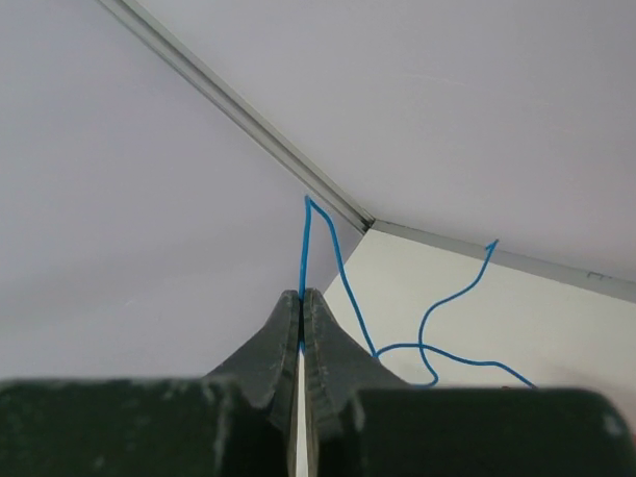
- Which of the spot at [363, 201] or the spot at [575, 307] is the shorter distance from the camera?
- The nearer one is the spot at [575, 307].
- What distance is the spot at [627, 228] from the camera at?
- 35.1 centimetres.
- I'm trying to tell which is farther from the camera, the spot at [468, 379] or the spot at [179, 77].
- Probably the spot at [179, 77].
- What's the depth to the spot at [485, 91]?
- Depth: 31.5 centimetres.
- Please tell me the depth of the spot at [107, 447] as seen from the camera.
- About 2.9 centimetres from the camera.
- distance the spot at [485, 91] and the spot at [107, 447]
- That's roughly 33.4 centimetres.
